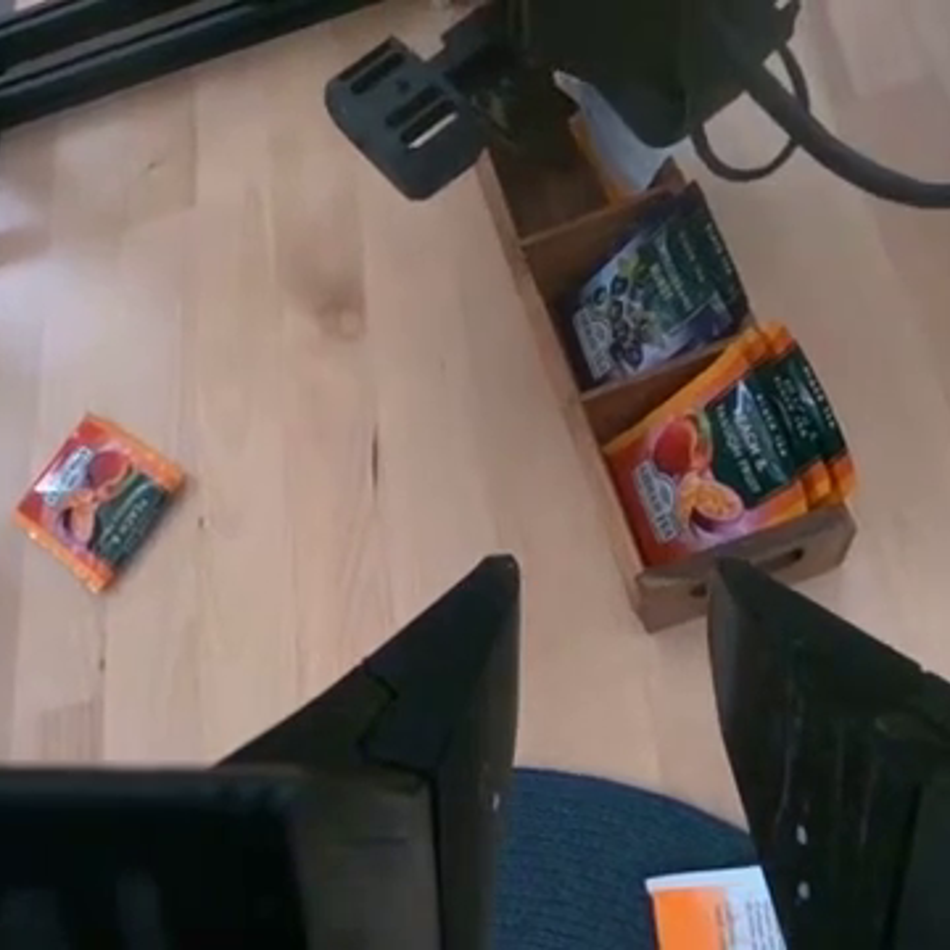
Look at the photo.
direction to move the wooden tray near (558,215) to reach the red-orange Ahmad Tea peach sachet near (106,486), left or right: left
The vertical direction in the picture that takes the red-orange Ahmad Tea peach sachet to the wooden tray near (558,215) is up.
